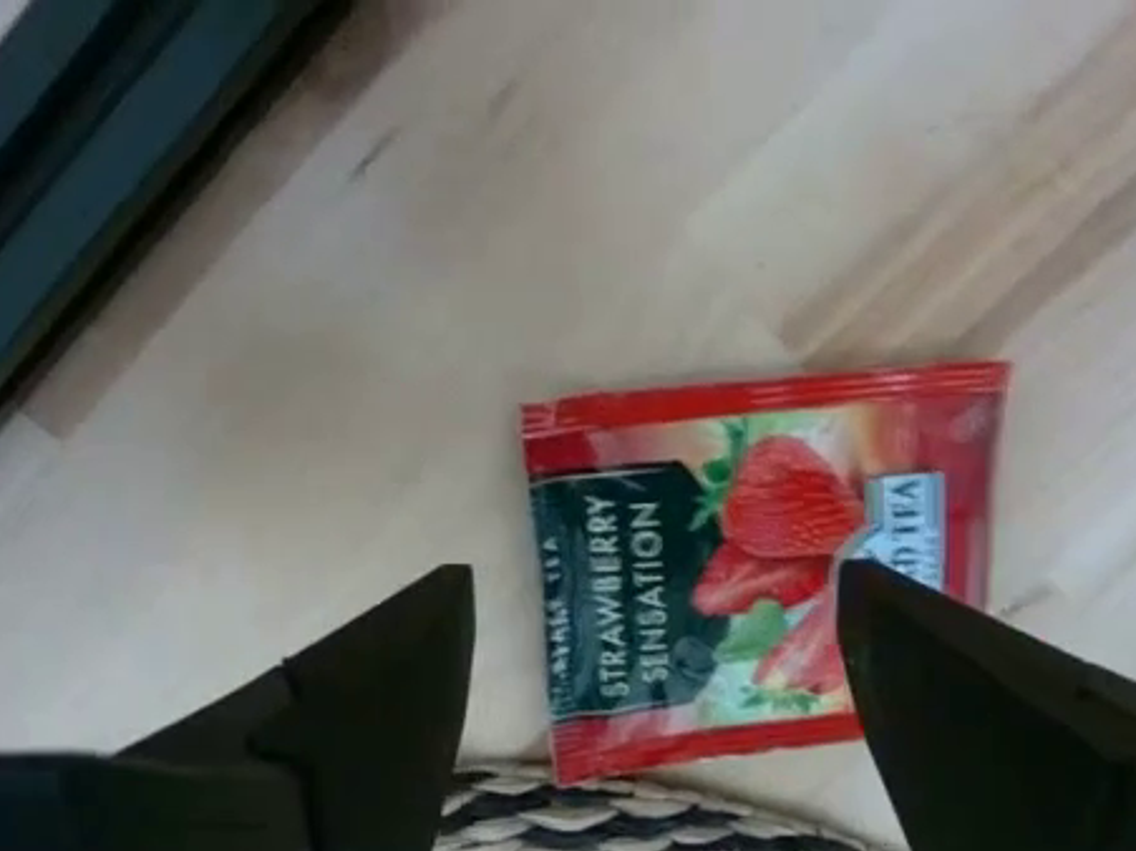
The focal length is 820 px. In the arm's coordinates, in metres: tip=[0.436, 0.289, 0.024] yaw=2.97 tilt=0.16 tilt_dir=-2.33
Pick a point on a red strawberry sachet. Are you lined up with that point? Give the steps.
Red strawberry sachet: pixel (719, 487)
Going straight down, the gripper lands at: (641, 560)
Offset right in the picture: about 0.012 m
Offset up in the picture: about 0.012 m
Picture right, in the arm's axes = (cos(yaw), sin(yaw)) = (cos(2.97), sin(2.97)) = (-0.985, 0.171)
Picture up, in the arm's axes = (-sin(yaw), cos(yaw)) = (-0.171, -0.985)
Move = offset right * picture right + offset up * picture up = 0.012 * (-0.985, 0.171) + 0.012 * (-0.171, -0.985) = (-0.014, -0.010) m
New position = tip + move = (0.436, 0.289) + (-0.014, -0.010) = (0.422, 0.279) m
Length of the move = sqrt((-0.014)^2 + (-0.010)^2) = 0.017 m
Lined up (within 0.02 m)? 0.017 < 0.02, so yes
